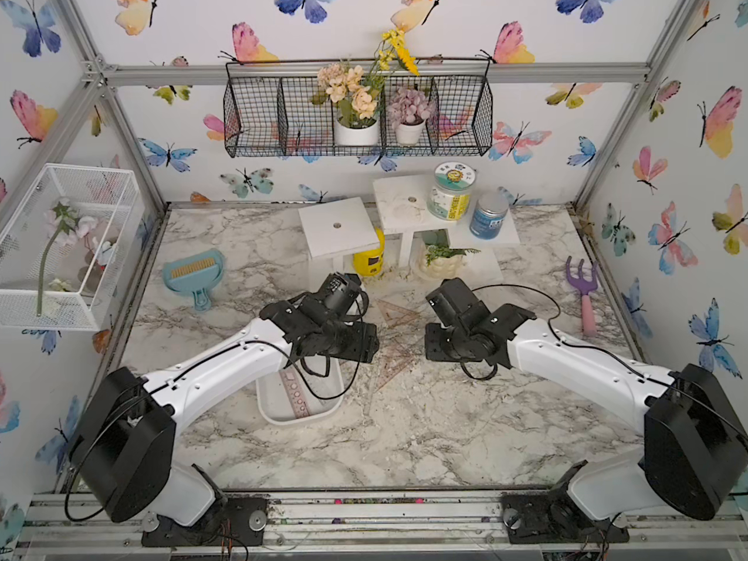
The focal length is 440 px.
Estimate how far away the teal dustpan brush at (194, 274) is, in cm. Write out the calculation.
Endpoints: (164, 282), (223, 266)
Physical size ≈ 14.5 cm
Apparent size = √((223 - 164)² + (282 - 266)²) = 61 px
Distance = focal length · physical size / apparent size = 440 · 14.5 / 61 = 104.6 cm
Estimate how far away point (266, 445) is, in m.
0.84
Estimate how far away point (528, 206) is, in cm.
124.7
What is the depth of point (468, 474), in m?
0.81
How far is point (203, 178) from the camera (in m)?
1.22
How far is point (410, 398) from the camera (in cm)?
89.3
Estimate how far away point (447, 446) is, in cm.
83.8
